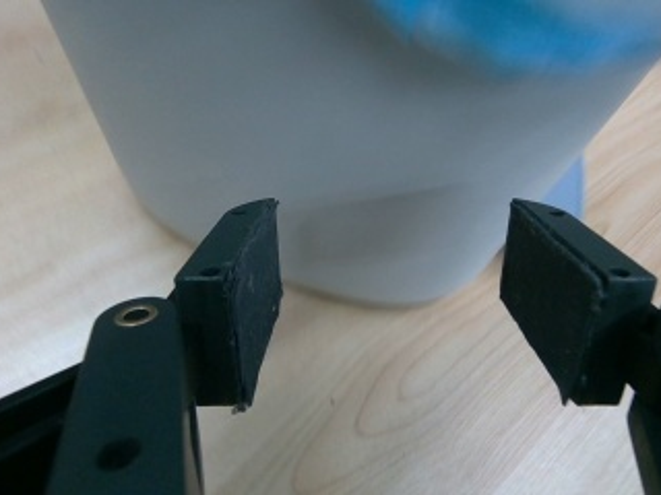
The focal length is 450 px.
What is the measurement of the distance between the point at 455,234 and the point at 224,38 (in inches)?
3.78

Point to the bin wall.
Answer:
(356, 135)

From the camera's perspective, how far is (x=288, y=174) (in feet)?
0.477

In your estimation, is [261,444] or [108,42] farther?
[261,444]

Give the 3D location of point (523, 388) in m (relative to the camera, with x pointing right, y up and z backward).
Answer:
(0.083, -0.061, -0.186)

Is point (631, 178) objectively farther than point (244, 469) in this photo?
Yes

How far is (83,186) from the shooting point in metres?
0.220

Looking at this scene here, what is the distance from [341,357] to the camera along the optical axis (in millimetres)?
187

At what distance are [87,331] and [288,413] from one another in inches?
3.36

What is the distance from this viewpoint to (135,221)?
21.2cm

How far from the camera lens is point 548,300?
0.087 m

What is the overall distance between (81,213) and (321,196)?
12.7cm

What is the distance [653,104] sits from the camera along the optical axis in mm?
311

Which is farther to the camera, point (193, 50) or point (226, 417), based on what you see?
point (226, 417)

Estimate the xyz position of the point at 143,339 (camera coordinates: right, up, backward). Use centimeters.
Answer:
(-2.8, -1.4, -7.0)

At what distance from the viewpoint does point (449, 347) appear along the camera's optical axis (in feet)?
0.634

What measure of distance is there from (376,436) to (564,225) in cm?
11.6

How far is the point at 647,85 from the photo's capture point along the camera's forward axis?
1.062 ft
